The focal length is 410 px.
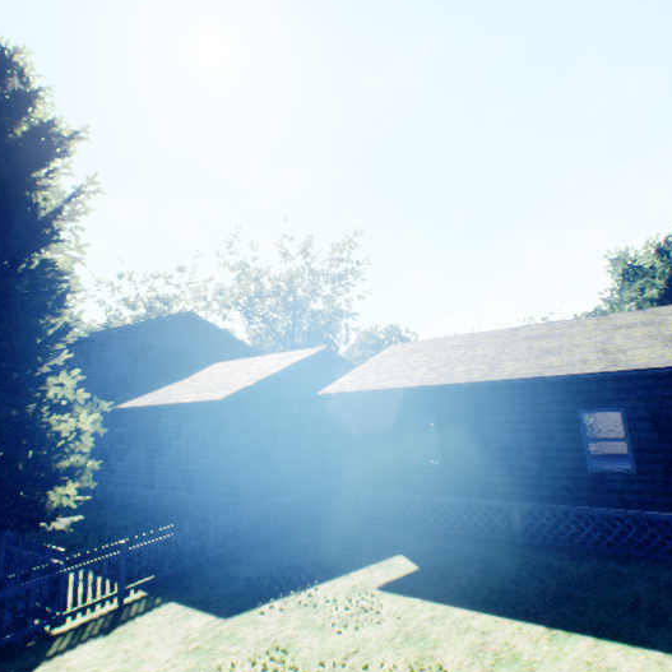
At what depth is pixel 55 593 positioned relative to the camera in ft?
27.3

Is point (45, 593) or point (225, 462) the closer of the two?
point (45, 593)

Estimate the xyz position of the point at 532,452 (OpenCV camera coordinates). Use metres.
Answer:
(5.52, 3.27, 11.71)

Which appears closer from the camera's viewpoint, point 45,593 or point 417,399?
point 45,593

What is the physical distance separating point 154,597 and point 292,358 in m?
10.00

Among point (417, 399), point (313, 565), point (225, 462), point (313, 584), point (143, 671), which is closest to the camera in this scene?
point (143, 671)

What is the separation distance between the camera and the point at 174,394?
16359mm

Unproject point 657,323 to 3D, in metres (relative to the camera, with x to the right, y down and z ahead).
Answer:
(9.84, -0.39, 12.64)

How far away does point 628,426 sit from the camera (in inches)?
416

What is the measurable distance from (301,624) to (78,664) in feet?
12.6

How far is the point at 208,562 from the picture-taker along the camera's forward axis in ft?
37.2

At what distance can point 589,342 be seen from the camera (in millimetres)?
12406

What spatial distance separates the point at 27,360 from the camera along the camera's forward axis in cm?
1123

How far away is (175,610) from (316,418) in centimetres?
1030

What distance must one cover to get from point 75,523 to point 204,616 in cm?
1137

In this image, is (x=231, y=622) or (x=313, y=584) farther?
(x=313, y=584)

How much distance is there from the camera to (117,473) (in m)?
18.5

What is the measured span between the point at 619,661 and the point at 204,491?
41.9 ft

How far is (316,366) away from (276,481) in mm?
5483

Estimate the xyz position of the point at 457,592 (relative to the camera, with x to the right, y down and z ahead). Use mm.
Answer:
(2582, 5489, 8976)

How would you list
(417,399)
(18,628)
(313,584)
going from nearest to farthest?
1. (18,628)
2. (313,584)
3. (417,399)

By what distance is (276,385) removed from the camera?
16648 mm

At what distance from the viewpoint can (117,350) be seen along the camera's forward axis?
21509 mm
